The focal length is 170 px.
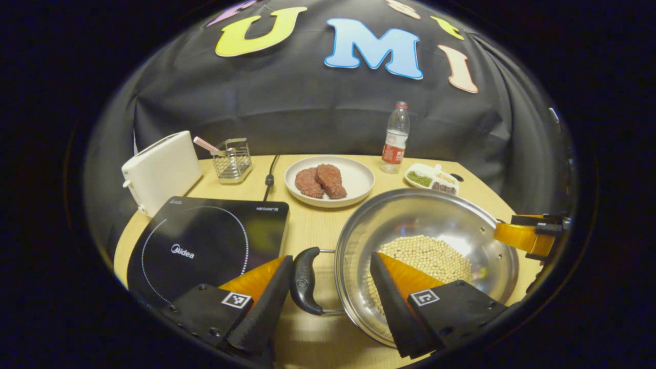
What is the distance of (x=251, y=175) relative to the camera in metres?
0.445

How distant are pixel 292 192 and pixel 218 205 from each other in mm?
152

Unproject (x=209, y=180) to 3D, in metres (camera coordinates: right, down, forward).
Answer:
(-0.369, -0.026, 0.413)

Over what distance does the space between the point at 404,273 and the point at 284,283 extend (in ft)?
0.313

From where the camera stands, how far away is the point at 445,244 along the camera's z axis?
0.214m

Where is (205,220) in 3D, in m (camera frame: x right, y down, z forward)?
(-0.191, 0.059, 0.200)

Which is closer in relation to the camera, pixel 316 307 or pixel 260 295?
pixel 260 295

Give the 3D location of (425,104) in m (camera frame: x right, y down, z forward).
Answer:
(0.370, -0.358, 0.469)

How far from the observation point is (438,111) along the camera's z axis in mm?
475

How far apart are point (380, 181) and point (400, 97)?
37.1cm

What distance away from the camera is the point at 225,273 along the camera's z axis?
0.441 feet

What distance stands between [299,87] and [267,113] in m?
0.145

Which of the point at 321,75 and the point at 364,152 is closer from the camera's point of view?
the point at 321,75

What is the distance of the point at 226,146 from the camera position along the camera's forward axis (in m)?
0.416

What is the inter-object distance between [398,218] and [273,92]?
53.6cm

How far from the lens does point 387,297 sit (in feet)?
0.268

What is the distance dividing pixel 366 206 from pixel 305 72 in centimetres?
50.4

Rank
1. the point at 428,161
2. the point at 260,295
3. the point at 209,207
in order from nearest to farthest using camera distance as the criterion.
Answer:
the point at 260,295 → the point at 209,207 → the point at 428,161

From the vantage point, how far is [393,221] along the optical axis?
23.8 cm

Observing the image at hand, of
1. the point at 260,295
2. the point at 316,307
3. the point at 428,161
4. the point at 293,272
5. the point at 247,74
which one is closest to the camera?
the point at 260,295

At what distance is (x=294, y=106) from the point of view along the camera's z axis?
1.549 ft

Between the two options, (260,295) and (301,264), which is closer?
(260,295)

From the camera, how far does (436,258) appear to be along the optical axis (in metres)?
0.193
